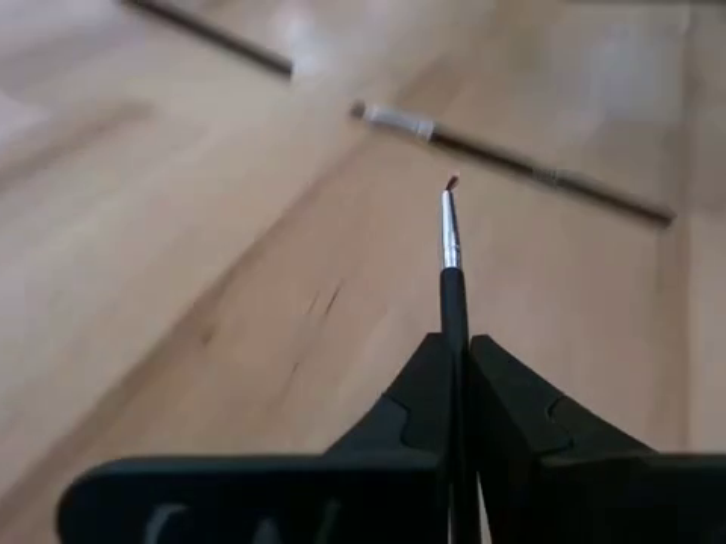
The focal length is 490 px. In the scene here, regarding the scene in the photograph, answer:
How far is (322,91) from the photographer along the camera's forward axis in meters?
0.220

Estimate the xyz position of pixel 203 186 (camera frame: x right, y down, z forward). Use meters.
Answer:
(-0.052, -0.028, 0.169)

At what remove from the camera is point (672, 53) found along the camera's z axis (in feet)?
1.076

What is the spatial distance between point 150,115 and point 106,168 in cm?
3.3

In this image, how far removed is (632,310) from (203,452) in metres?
0.138

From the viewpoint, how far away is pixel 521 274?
0.163 meters

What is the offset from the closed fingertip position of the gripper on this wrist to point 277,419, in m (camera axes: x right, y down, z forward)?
(-0.042, 0.015, 0.012)

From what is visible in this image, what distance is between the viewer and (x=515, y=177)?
200 mm

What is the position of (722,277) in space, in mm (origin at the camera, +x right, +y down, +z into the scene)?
(140, 2, 177)

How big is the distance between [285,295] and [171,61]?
0.133m

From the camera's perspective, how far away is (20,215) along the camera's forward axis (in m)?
0.151

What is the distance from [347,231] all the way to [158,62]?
0.392 feet

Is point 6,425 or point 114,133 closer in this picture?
point 6,425

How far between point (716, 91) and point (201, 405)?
1.169ft

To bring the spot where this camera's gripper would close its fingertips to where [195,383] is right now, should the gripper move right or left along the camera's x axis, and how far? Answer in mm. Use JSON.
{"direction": "left", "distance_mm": 62}

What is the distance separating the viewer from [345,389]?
12.7 centimetres

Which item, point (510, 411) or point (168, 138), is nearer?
point (510, 411)

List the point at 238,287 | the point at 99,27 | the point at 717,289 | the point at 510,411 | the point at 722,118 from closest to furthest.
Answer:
1. the point at 510,411
2. the point at 238,287
3. the point at 717,289
4. the point at 99,27
5. the point at 722,118

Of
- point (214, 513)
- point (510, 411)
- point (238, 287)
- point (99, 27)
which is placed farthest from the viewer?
point (99, 27)

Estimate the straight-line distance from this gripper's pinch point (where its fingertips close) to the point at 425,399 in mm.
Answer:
36

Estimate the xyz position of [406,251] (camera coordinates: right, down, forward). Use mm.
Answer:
(15, -7, 162)

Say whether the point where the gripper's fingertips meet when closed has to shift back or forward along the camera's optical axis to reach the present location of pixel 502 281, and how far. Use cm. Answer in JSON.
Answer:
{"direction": "forward", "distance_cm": 5.2}

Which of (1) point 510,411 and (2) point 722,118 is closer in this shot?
(1) point 510,411

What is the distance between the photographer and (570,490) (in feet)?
0.162

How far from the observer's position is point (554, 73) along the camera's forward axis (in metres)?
0.276

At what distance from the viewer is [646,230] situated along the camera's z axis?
189mm

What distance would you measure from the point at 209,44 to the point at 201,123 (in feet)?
0.208
